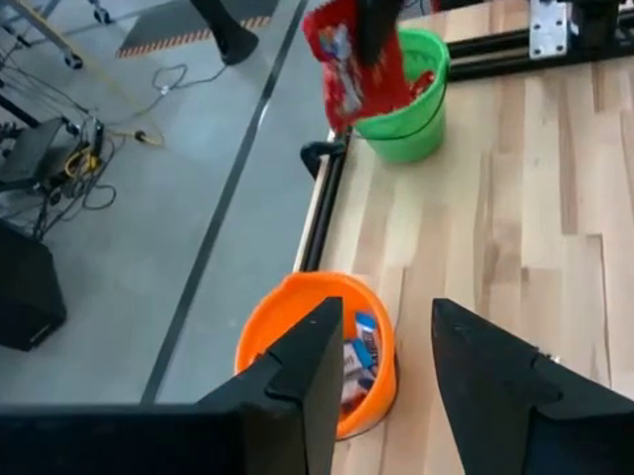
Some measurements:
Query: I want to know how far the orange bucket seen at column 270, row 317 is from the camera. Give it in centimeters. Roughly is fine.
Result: about 48 cm
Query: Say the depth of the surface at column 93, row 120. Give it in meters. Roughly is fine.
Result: about 3.03 m
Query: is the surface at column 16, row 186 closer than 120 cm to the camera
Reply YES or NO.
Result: NO
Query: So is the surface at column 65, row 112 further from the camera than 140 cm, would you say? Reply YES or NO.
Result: YES
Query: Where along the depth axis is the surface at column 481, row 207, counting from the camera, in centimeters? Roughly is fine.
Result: about 56 cm
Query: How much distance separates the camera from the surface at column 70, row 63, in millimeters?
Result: about 3779 mm
